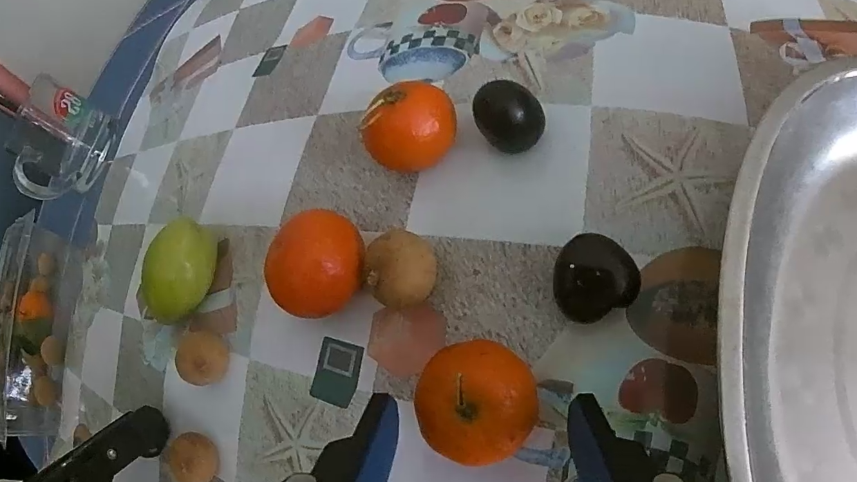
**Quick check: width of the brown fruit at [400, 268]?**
1.0 inches

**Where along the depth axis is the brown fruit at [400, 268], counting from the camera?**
5.3 inches

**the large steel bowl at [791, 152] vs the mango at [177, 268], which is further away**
the mango

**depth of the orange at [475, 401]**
4.4 inches

